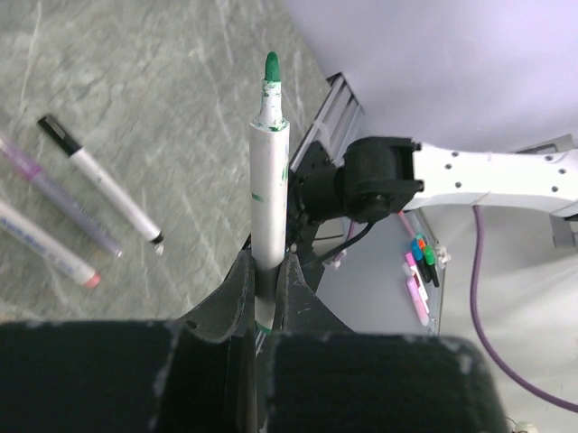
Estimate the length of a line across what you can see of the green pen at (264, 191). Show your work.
Actual size ≈ 1.2 cm
Opposite edges: (250, 191), (287, 191)
Apparent size = 287 − 250 = 37 px
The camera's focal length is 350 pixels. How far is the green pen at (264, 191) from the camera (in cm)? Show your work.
Depth = focal length × actual size / apparent size = 350 × 1.2 / 37 = 11.4 cm
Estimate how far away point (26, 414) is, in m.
0.03
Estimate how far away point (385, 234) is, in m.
0.66
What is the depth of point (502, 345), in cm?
119.7
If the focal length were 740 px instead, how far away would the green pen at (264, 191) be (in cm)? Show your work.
Depth = focal length × actual size / apparent size = 740 × 1.2 / 37 = 24.0 cm
